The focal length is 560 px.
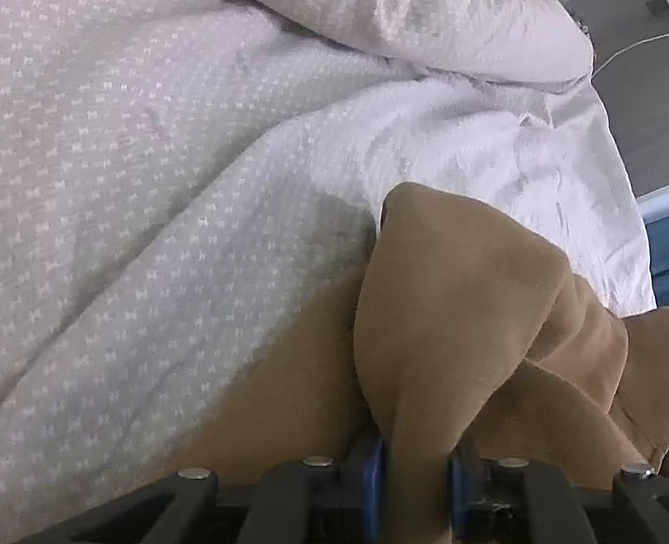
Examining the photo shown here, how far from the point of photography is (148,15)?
0.627 feet

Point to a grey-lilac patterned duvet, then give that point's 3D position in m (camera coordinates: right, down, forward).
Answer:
(44, 95), at (-0.087, -0.052, 0.145)

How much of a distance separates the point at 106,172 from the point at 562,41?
1.569ft

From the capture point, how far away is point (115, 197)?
0.513ft

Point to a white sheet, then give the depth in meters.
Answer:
(496, 155), 0.451 meters

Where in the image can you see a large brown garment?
(496, 313)

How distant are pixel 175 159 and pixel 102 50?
0.151 feet

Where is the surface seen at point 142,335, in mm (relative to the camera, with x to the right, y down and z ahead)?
(-51, 16, 142)

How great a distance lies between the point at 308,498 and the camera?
0.301ft

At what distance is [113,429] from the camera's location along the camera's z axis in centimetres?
13.0

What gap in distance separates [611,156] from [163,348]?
29.26 inches

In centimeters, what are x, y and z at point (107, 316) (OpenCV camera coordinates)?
(-5.7, 1.0, 13.3)

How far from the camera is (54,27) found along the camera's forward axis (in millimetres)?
153

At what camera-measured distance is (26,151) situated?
136 mm

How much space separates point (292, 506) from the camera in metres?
0.085

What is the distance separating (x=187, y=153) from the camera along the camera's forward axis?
0.186 metres

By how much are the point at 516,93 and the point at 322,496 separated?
20.25 inches

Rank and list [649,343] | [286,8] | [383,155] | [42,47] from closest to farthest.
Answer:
[42,47] < [286,8] < [383,155] < [649,343]

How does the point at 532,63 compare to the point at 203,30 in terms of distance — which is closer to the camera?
the point at 203,30
